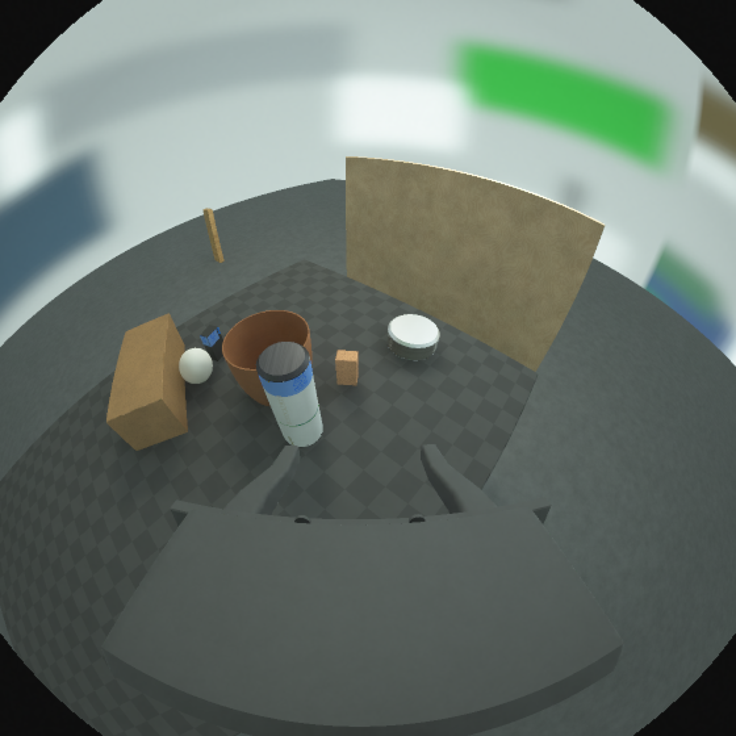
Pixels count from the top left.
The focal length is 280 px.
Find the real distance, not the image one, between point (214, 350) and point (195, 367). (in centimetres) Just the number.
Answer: 6.2
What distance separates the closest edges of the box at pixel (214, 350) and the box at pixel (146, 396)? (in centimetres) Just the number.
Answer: 5.2
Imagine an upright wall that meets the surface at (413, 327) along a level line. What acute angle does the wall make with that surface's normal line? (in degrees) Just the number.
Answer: 0
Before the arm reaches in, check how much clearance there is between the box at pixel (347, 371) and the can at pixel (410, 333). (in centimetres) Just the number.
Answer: 7.2
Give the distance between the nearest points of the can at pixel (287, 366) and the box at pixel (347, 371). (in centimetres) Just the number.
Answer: 6.2
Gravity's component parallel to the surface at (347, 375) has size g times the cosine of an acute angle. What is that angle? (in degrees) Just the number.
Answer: 0
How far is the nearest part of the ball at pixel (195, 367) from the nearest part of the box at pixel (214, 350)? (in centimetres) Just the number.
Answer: 1.3
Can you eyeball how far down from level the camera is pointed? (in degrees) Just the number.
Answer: 47
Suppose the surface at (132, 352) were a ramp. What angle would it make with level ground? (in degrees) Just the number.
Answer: 0
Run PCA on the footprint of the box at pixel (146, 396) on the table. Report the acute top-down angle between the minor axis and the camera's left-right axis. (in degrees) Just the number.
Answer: 29
